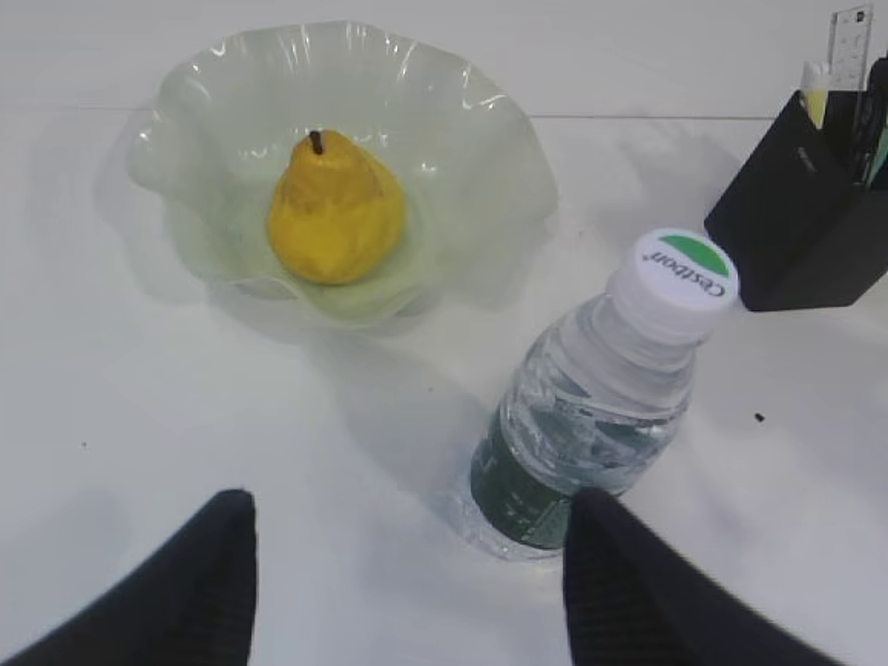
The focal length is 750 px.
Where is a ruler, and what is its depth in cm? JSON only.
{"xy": [845, 34], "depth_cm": 38.9}
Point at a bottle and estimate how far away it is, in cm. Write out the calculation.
Position in the image: (597, 399)
Endpoints: (528, 352), (670, 437)
Size in pixels = √((670 - 528)² + (437 - 352)²) = 165 px
Real size ≈ 5.5 cm
Distance = focal length × real size / size in pixels = 750 × 5.5 / 165 = 25.0 cm
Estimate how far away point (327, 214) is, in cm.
36.2
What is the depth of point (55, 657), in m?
0.074
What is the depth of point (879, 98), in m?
0.407
